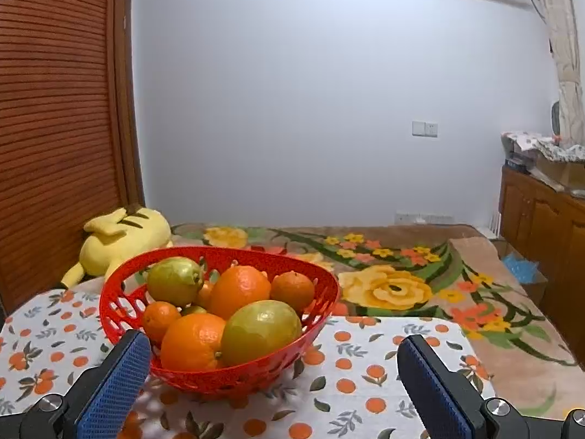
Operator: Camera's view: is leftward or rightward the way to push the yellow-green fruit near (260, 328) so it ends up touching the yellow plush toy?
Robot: Leftward.
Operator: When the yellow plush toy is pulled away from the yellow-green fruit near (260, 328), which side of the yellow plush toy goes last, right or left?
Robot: Right.
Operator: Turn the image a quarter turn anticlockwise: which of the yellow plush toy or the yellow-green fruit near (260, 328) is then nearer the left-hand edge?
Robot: The yellow plush toy.
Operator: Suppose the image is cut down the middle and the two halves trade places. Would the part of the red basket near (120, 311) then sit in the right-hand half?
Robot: Yes.
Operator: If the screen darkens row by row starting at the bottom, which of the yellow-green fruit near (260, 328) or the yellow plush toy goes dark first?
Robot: The yellow-green fruit.
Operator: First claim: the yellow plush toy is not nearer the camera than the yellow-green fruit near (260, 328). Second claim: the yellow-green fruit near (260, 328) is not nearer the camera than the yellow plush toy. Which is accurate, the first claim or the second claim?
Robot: The first claim.
